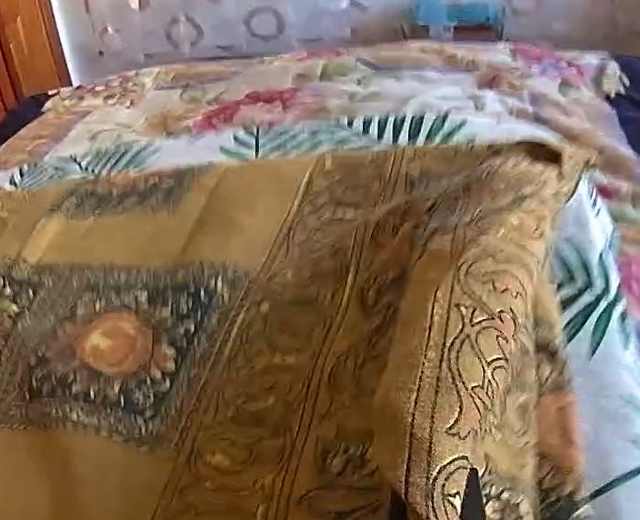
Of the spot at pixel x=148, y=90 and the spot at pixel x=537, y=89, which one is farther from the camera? the spot at pixel x=148, y=90
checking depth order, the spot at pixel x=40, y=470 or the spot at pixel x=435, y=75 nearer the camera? the spot at pixel x=40, y=470
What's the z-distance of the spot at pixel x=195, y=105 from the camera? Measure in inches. 46.7 inches
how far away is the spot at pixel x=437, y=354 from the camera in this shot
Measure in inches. 4.5 inches
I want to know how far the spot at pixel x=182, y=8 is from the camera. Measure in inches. 76.9 inches
